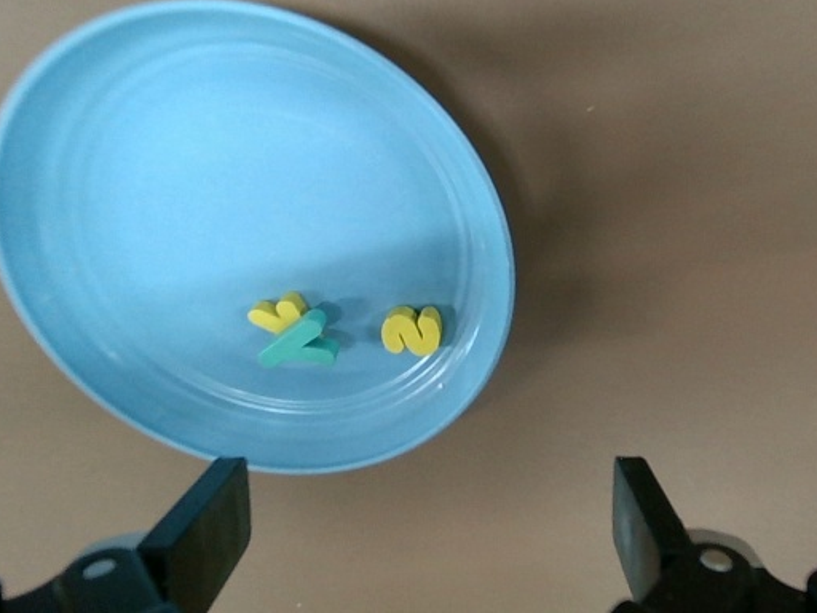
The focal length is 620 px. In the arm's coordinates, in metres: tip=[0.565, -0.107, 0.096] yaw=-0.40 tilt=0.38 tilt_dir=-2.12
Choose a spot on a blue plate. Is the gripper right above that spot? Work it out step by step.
Blue plate: pixel (200, 158)
Spot straight below the gripper: (458, 289)
Gap right in the picture ≈ -0.097 m
Gap up in the picture ≈ 0.053 m
Picture right, in the arm's axes = (cos(yaw), sin(yaw)) = (cos(-0.40), sin(-0.40)) = (0.921, -0.389)
Picture up, in the arm's axes = (-sin(yaw), cos(yaw)) = (0.389, 0.921)
Move = gap right × picture right + gap up × picture up = -0.097 × (0.921, -0.389) + 0.053 × (0.389, 0.921) = (-0.069, 0.087) m
New position = tip + move = (0.565, -0.107) + (-0.069, 0.087) = (0.496, -0.020) m
Length of the move = √((-0.069)² + 0.087²) = 0.111 m
Lined up (within 0.02 m)? 0.111 ≥ 0.02, so no
